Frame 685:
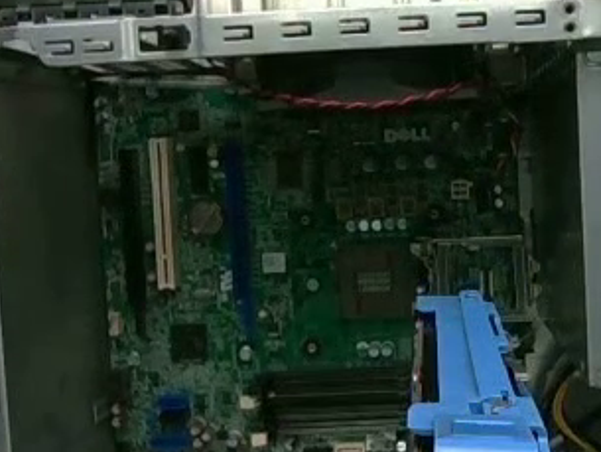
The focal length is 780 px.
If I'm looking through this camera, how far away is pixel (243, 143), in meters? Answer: The camera is 0.459 m from pixel (243, 143).
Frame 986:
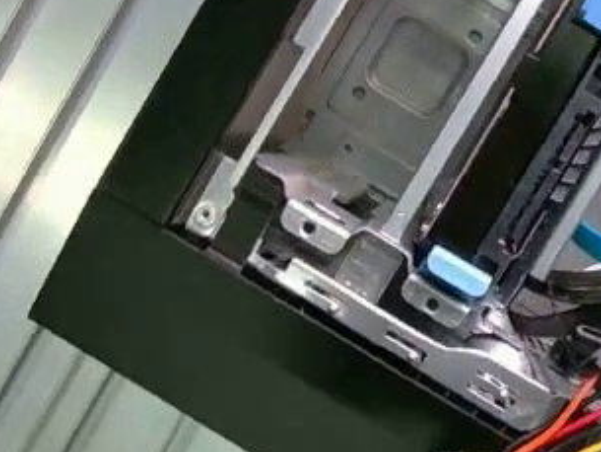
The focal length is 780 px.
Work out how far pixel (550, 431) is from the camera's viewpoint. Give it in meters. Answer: 0.172 m or so.
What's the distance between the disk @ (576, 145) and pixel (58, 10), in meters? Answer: 0.267 m or so.
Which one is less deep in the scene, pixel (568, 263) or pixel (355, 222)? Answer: Should be pixel (355, 222).
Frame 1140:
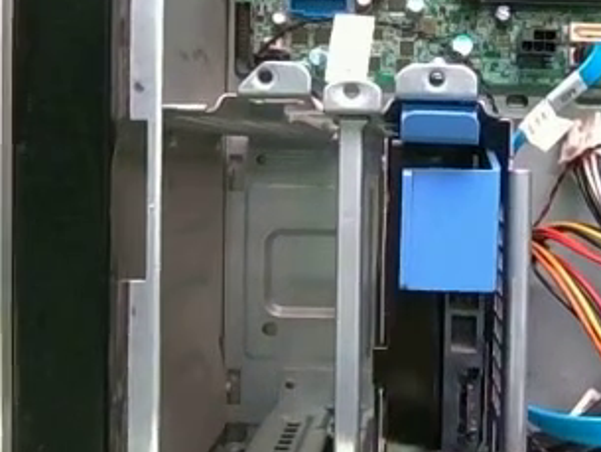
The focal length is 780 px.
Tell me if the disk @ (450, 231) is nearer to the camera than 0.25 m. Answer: Yes.
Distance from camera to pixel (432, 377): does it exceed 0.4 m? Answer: No.
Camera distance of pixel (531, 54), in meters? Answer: It's roughly 0.284 m from the lens.
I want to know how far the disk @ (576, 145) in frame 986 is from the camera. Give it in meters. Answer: The depth is 0.189 m.
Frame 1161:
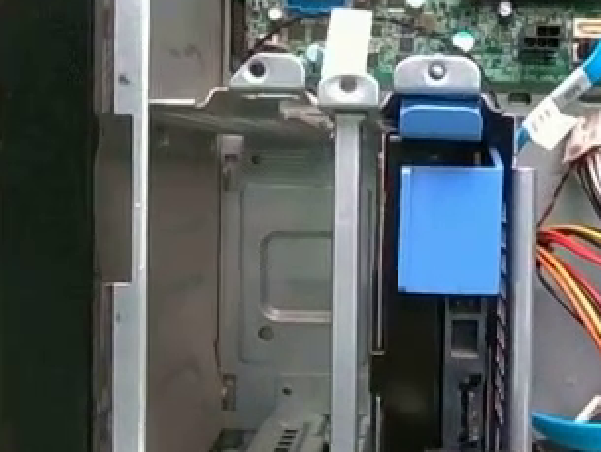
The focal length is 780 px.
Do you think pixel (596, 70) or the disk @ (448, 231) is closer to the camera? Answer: It looks like the disk @ (448, 231) is nearer.
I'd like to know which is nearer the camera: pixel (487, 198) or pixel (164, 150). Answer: Pixel (487, 198).
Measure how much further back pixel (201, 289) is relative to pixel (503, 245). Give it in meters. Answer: Around 0.127 m deeper.
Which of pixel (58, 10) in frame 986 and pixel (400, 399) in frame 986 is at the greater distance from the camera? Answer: Pixel (58, 10) in frame 986 is the farther one.
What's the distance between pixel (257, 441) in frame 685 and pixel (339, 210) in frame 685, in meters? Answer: roughly 0.138 m
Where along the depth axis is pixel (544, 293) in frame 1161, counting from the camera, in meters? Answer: Roughly 0.303 m.
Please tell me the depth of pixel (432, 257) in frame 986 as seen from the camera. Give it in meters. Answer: That's 0.186 m.
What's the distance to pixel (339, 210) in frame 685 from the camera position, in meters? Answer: Pixel (339, 210) in frame 685 sits about 0.446 m away.
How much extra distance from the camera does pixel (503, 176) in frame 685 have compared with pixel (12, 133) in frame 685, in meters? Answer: That's about 0.085 m.
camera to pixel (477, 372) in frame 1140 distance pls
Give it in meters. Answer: Estimated at 0.171 m.
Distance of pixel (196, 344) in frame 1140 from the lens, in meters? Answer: I'd estimate 0.282 m.
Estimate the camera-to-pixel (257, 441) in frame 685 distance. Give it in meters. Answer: The depth is 0.456 m.
